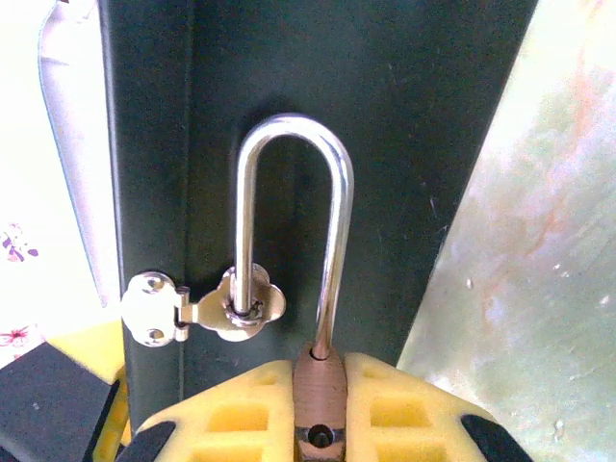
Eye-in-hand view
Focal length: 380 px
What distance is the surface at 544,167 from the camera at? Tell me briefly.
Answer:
Looks like 0.077 meters.
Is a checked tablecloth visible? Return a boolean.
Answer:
False
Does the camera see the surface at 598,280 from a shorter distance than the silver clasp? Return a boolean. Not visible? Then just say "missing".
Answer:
True.
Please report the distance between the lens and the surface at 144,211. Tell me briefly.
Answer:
Depth: 0.076 meters.
